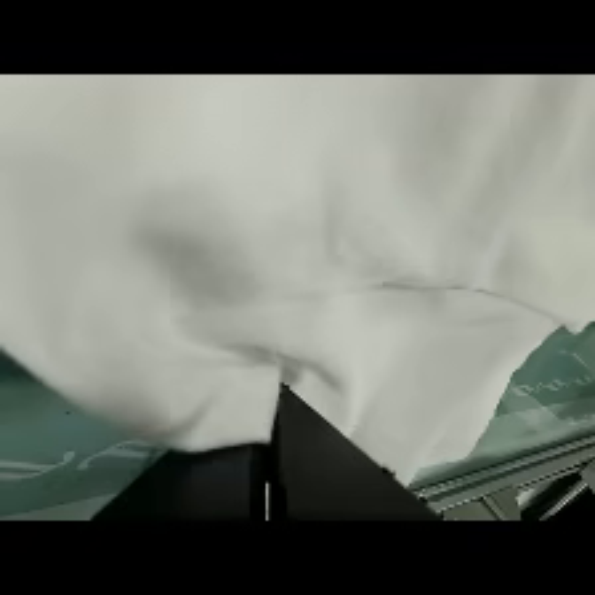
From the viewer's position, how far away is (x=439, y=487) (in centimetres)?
33.7

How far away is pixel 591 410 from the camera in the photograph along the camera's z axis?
372 millimetres

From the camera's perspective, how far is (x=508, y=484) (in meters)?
0.383
